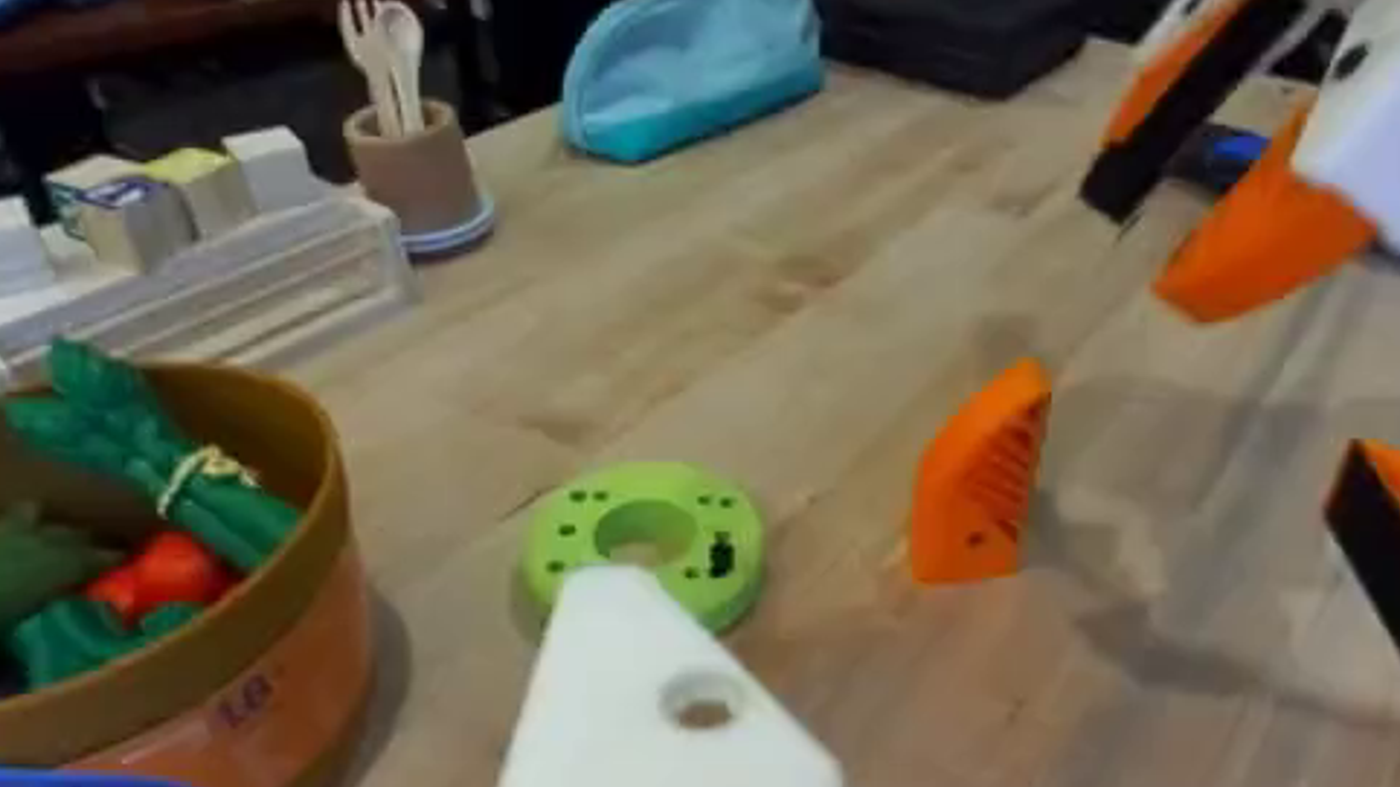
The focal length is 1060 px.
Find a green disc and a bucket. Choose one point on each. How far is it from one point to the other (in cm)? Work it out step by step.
Green disc: pixel (657, 515), depth ~ 40.7 cm
Bucket: pixel (103, 785), depth ~ 25.2 cm
Gap across the image ~ 11.9 cm
Depth gap = 40.7 - 25.2 = 15.5 cm
Straight-line distance = sqrt(gap across the image**2 + depth gap**2) = sqrt(11.9**2 + 15.5**2) = 19.5 cm
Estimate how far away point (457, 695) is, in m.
0.352
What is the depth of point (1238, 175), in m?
0.663
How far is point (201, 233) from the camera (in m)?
0.488
